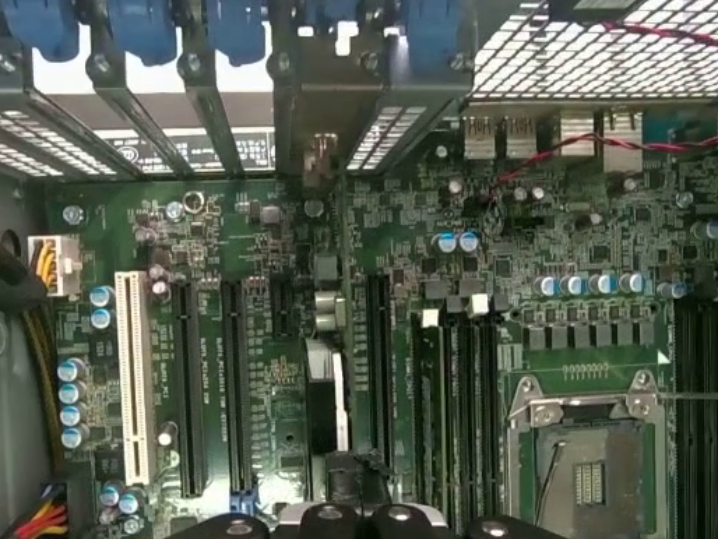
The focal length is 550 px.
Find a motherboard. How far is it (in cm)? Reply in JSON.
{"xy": [460, 327], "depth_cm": 23.7}
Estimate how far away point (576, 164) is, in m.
0.23
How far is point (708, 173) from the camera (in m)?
0.25
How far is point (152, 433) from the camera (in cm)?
22.8
